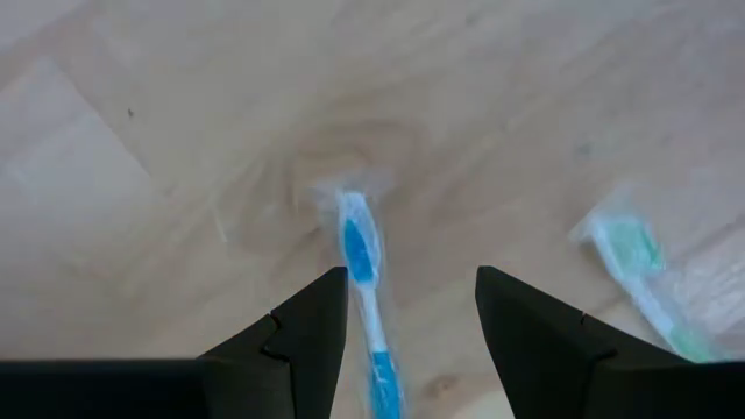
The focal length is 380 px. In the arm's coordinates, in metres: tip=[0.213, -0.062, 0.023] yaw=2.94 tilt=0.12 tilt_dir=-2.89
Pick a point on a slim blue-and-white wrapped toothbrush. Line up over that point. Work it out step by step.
Slim blue-and-white wrapped toothbrush: at (363, 279)
Where the gripper would land: (390, 233)
Error right in the image ≈ -0.010 m
Error up in the image ≈ -0.019 m
Image right, in the arm's axes = (cos(yaw), sin(yaw)) = (cos(2.94), sin(2.94)) = (-0.980, 0.200)
Image up, in the arm's axes = (-sin(yaw), cos(yaw)) = (-0.200, -0.980)
Move = error right × image right + error up × image up = -0.010 × (-0.980, 0.200) + (-0.019) × (-0.200, -0.980) = (0.014, 0.017) m
Goal = tip + move = (0.213, -0.062) + (0.014, 0.017) = (0.227, -0.045) m
Length of the move = √(0.014² + 0.017²) = 0.022 m
Lined up before moving (within 0.02 m)? 0.022 ≥ 0.02, so no
